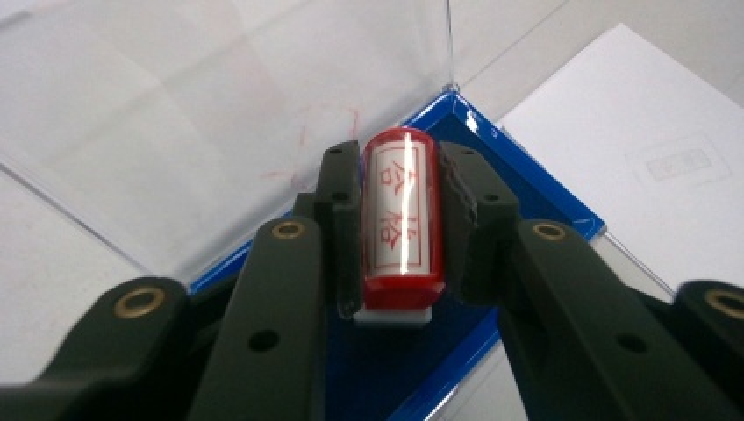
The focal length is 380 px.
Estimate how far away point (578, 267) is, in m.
0.07
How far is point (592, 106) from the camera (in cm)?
18.2
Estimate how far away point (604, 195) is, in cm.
16.5
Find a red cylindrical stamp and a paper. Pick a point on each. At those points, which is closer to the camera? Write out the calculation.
Red cylindrical stamp: pixel (400, 223), depth ~ 10.1 cm
Paper: pixel (629, 127), depth ~ 17.8 cm
Depths: 10.1 < 17.8
Answer: red cylindrical stamp
